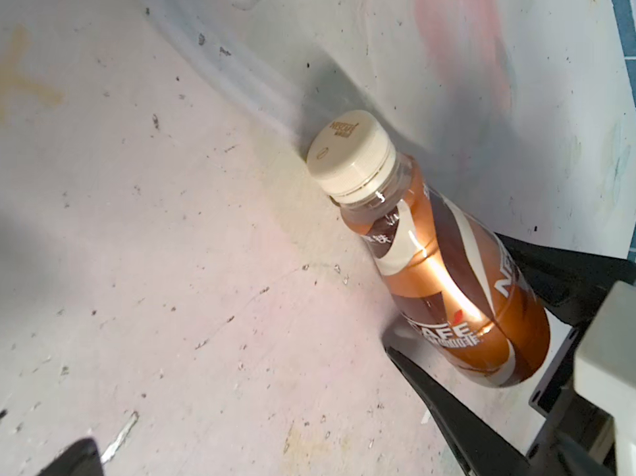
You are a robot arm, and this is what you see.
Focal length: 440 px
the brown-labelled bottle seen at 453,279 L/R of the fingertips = right
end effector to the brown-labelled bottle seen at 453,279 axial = 9.1 centimetres
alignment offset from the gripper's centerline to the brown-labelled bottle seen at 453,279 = 6.0 centimetres to the right, 2.5 centimetres down
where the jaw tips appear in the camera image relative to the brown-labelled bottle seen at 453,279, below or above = below
